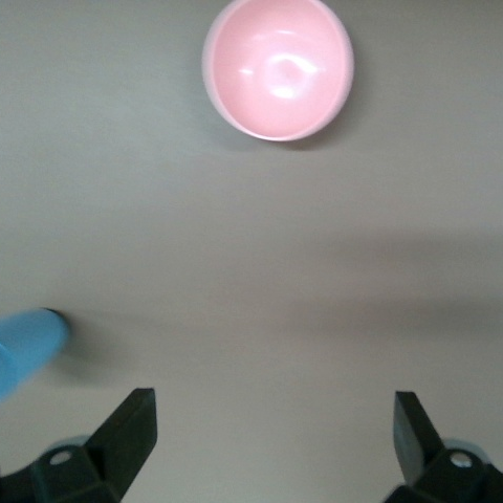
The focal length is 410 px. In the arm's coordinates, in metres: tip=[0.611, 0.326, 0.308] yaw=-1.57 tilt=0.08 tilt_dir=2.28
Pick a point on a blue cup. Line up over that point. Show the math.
Blue cup: pixel (13, 346)
Where the gripper would land: (310, 258)
Offset right in the picture: about -0.303 m
Offset up in the picture: about -0.074 m
Picture right, in the arm's axes = (cos(yaw), sin(yaw)) = (cos(-1.57), sin(-1.57)) = (0.001, -1.000)
Picture up, in the arm's axes = (-sin(yaw), cos(yaw)) = (1.000, 0.001)
Move = offset right * picture right + offset up * picture up = -0.303 * (0.001, -1.000) + (-0.074) * (1.000, 0.001) = (-0.074, 0.303) m
Target = tip + move = (0.611, 0.326) + (-0.074, 0.303) = (0.537, 0.629) m
Length of the move = sqrt((-0.074)^2 + 0.303^2) = 0.312 m
Lined up before moving (within 0.02 m)? 0.312 >= 0.02, so no
